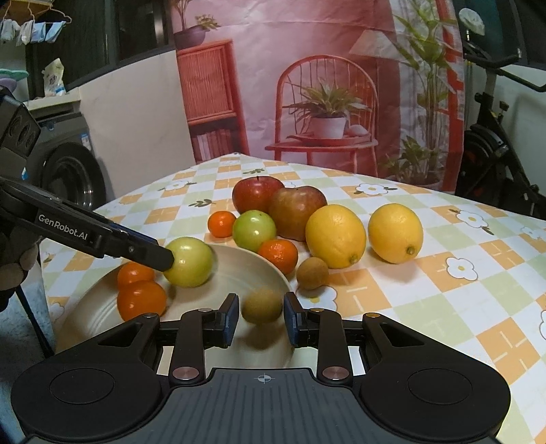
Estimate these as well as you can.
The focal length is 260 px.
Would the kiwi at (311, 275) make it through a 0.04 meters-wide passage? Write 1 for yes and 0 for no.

1

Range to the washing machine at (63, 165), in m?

0.949 meters

